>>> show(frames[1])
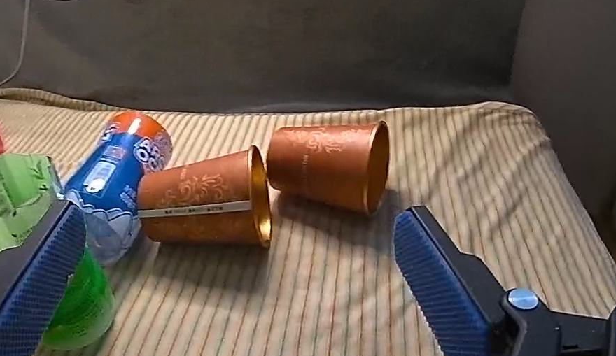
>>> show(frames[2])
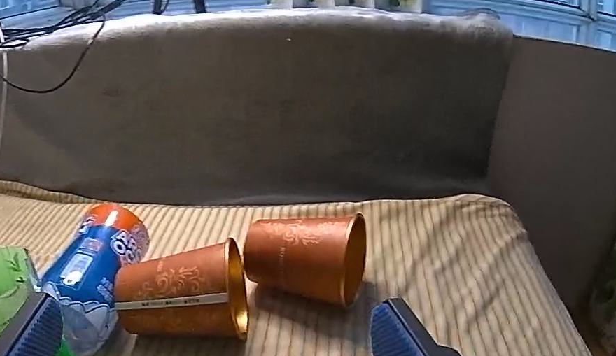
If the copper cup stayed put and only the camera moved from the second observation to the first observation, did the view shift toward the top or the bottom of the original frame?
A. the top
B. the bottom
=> B. the bottom
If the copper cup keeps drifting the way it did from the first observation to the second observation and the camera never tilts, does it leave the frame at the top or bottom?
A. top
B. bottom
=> B. bottom
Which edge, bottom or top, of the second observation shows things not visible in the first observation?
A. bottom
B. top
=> B. top
